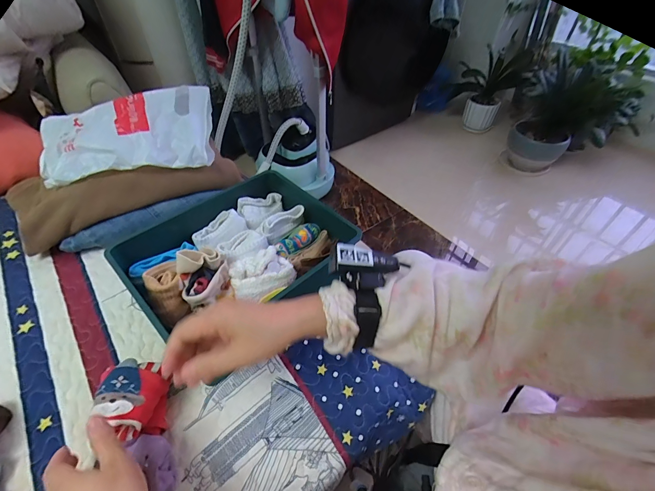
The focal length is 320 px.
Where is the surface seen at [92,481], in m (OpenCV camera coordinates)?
(-0.207, 0.208, 0.285)

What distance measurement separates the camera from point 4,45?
31.34 inches

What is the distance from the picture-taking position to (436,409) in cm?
49.0

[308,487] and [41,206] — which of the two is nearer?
[308,487]

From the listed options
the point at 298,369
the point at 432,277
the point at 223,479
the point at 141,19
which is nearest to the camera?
the point at 432,277

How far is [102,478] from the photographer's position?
288mm

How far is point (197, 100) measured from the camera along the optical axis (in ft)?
2.084

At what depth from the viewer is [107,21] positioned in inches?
46.88

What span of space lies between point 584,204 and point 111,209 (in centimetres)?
259.6

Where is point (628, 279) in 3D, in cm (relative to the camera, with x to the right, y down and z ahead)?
(20.5, 2.3, 22.1)

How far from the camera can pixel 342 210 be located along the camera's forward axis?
4.585ft

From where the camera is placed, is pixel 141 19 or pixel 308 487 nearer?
pixel 308 487

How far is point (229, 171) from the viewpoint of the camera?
2.239 ft

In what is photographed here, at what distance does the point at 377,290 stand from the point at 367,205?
3.736ft

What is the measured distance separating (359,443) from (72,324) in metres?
0.461

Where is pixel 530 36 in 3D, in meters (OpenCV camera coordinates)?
(1.253, -1.295, 2.004)

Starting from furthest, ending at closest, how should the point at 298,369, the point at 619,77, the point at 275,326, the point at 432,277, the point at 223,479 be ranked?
the point at 619,77 > the point at 298,369 > the point at 223,479 > the point at 432,277 > the point at 275,326

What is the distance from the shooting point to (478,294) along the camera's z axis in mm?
324

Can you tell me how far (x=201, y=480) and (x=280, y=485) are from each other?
0.092m

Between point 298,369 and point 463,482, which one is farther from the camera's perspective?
point 298,369

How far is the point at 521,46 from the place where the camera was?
6.126 ft

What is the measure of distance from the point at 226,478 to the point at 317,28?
98.6 cm

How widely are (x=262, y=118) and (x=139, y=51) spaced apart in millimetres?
514
